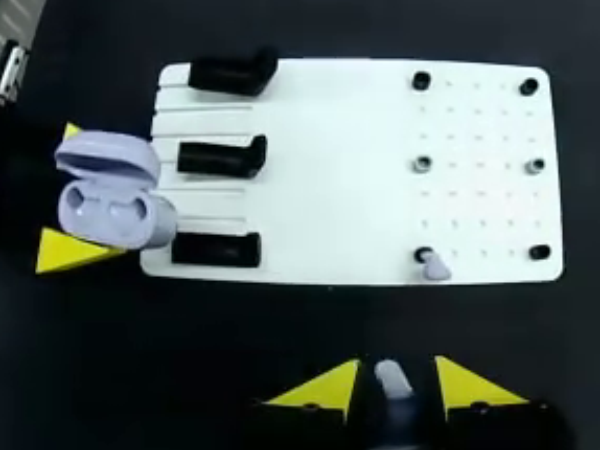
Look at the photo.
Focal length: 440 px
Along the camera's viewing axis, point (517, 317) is 26.7 centimeters out.
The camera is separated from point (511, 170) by 27.7 centimeters.
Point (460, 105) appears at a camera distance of 28.7 centimeters.
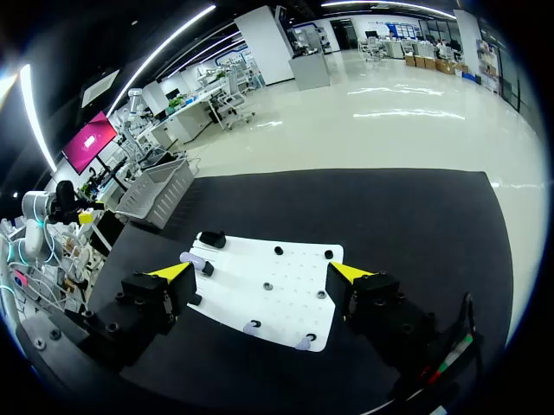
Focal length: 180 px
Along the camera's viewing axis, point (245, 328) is 21.8 centimeters out.
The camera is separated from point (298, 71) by 312.3 centimeters.
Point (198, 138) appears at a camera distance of 360.0 centimeters.
